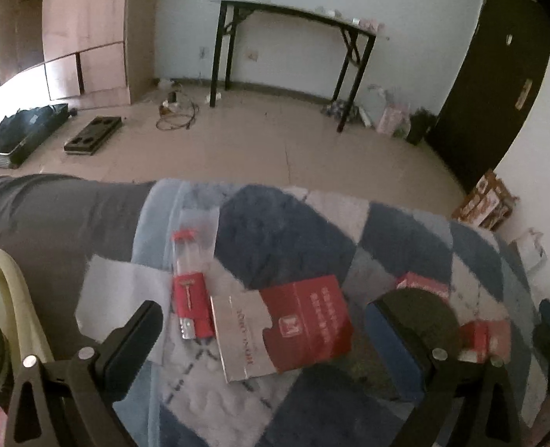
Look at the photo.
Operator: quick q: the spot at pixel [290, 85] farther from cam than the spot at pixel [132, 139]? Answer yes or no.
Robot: yes
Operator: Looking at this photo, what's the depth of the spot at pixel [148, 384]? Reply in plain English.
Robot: It's roughly 11.4 cm from the lens.
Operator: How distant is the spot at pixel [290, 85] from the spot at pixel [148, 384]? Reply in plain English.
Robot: Best guess: 186.0 cm.
